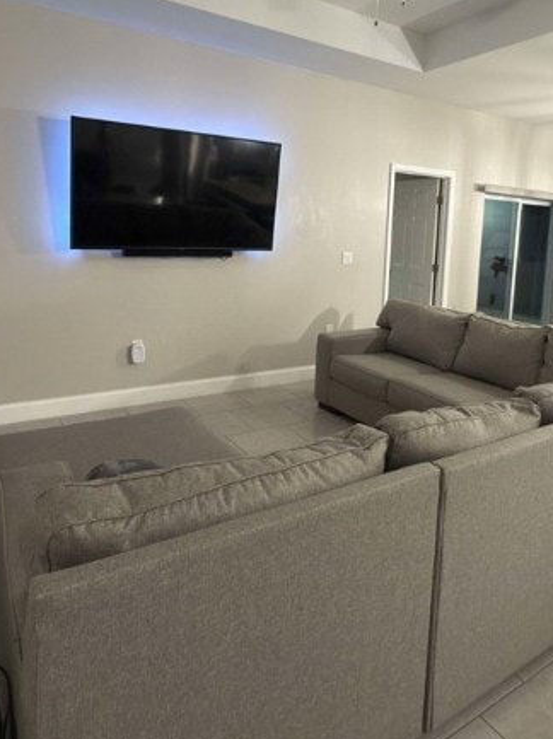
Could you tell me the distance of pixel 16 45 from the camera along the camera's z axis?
3250 mm

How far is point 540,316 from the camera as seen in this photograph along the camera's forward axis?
7.06 m

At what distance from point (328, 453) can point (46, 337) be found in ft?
10.1

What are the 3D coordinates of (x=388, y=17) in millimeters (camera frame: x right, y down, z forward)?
(896, -2814, 3786)

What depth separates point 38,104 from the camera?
3.40 metres

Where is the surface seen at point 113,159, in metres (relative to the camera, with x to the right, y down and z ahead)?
(-1.11, -1.46, 3.52)

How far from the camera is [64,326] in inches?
155

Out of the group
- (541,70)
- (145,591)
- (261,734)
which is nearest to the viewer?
(145,591)

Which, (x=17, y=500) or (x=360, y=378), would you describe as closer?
(x=17, y=500)

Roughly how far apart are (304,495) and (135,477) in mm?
390

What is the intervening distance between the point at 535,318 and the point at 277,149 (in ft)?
15.7

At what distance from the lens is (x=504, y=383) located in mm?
3289

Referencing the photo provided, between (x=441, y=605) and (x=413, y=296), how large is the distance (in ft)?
16.1

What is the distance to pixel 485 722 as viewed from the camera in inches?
67.8

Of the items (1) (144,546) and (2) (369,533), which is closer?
(1) (144,546)

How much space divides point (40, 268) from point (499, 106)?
4.76 metres

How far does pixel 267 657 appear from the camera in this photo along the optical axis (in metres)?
1.20

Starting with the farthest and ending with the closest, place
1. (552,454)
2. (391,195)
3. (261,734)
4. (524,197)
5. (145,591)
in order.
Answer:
(524,197) → (391,195) → (552,454) → (261,734) → (145,591)

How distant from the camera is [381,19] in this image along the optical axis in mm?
3816

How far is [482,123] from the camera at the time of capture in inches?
217

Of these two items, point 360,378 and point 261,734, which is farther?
point 360,378

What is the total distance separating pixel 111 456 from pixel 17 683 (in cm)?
100

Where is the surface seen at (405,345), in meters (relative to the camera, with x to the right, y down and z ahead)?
(0.98, -0.21, 3.94)
